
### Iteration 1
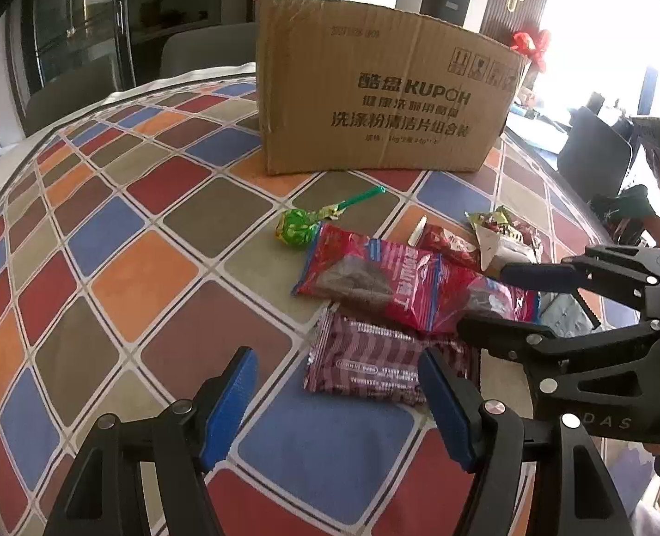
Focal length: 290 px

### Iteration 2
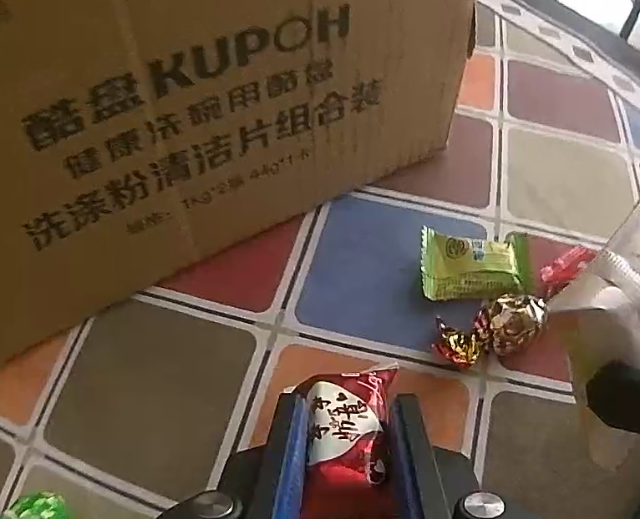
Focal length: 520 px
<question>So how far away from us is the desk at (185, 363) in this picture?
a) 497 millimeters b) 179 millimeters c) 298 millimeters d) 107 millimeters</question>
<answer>b)</answer>
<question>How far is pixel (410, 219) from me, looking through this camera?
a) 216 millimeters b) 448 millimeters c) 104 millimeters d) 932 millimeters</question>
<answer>a)</answer>
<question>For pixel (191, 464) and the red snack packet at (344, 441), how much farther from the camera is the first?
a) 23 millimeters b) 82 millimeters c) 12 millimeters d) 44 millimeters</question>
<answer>d)</answer>
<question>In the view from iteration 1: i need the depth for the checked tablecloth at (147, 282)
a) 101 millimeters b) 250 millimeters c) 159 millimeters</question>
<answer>c)</answer>
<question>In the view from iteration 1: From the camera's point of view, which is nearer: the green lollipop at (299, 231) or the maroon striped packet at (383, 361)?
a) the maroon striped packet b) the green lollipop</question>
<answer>a)</answer>
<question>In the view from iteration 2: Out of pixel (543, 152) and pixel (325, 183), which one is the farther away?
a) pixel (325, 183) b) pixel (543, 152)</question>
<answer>b)</answer>
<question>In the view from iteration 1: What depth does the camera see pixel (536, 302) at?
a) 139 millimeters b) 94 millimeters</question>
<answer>a)</answer>
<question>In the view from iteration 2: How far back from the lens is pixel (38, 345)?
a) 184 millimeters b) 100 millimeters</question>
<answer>a)</answer>
